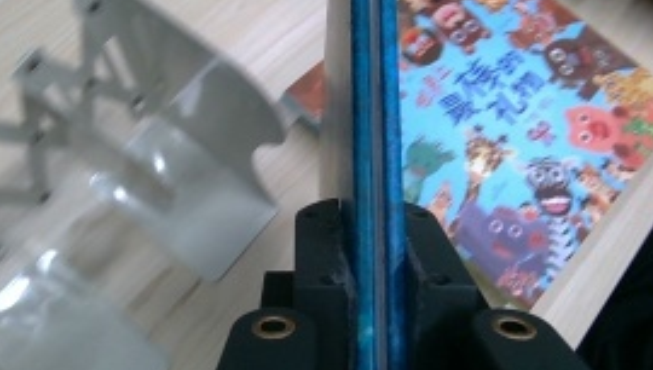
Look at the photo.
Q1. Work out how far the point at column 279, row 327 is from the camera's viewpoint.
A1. 7.4 cm

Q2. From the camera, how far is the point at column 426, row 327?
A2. 7.7 cm

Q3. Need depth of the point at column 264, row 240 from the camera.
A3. 42.6 cm

